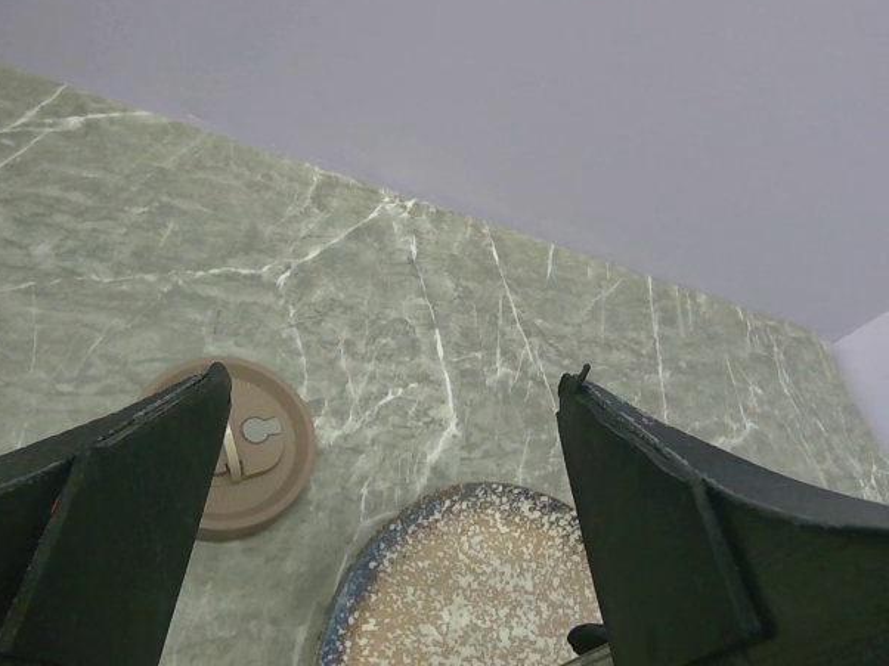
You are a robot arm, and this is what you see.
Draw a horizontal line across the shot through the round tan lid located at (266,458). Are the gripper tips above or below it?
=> The gripper tips appear above the round tan lid located at (266,458) in the shot.
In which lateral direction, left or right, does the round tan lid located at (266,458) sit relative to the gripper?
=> Confirmed: left.
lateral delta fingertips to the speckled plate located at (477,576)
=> I'd say 4.8 cm to the right.
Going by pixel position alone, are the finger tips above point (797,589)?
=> Yes.
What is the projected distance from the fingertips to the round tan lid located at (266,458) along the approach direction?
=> Around 7.9 cm forward.
